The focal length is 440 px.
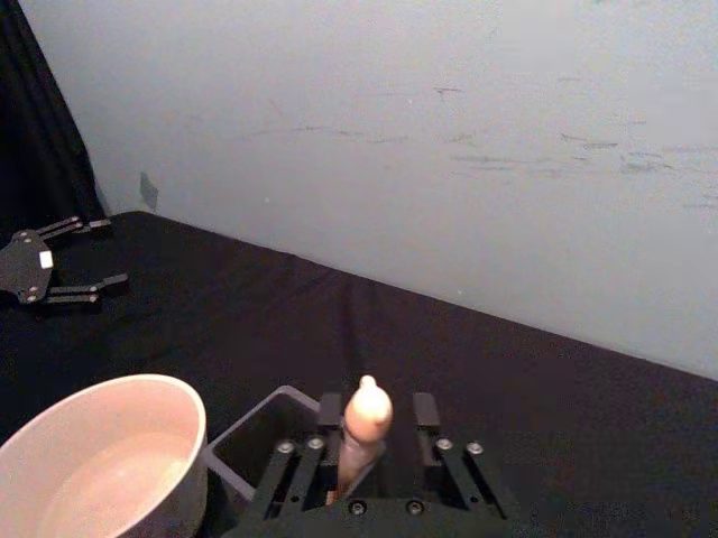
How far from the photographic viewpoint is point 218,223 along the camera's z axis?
70.5 cm

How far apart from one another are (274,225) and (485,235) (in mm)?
310

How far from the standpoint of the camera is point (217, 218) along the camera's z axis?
70.1cm

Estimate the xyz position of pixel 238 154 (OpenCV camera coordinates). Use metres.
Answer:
(-0.160, -0.156, 0.597)

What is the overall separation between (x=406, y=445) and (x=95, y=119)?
2.647 feet

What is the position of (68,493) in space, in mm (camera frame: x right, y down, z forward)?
(-194, 152, 295)

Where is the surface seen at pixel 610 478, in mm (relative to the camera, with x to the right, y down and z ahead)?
(170, 140, 293)

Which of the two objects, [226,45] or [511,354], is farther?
[226,45]

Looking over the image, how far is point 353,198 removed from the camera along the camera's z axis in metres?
0.506

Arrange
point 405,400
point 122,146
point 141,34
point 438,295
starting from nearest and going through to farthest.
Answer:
point 405,400 → point 438,295 → point 141,34 → point 122,146

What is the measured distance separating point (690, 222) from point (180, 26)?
1.925 feet

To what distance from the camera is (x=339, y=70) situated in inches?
17.26

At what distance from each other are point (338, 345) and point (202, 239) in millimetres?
368

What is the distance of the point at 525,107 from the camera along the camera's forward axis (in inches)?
13.77

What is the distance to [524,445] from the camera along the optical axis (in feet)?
1.054

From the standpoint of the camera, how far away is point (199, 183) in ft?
2.255

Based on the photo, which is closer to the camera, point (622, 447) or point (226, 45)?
point (622, 447)

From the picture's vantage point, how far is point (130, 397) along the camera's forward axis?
1.038ft

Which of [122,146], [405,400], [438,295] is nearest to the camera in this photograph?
[405,400]

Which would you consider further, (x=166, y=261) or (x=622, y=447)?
(x=166, y=261)

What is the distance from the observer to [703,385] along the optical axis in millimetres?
342

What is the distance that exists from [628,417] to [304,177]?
40.8cm

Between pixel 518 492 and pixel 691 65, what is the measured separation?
0.979 feet
